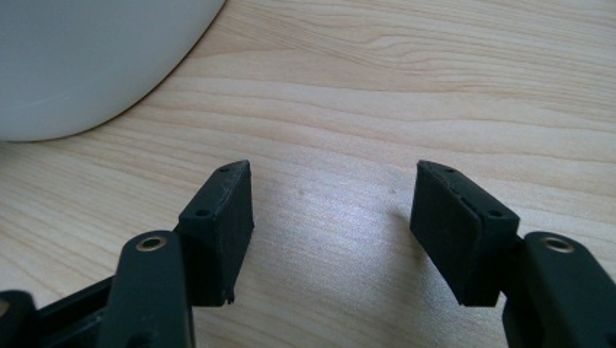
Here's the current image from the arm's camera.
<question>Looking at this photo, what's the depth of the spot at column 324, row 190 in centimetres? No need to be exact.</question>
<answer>12 centimeters</answer>
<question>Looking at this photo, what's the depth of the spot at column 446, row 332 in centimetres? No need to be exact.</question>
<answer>10 centimeters</answer>
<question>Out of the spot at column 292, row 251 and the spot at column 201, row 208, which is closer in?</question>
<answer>the spot at column 201, row 208</answer>
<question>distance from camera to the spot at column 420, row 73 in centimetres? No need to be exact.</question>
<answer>15 centimeters</answer>
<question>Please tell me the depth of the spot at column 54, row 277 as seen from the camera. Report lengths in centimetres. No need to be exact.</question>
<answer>10 centimeters</answer>
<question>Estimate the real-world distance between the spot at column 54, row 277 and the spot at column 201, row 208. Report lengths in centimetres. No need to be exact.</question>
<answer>7 centimeters</answer>
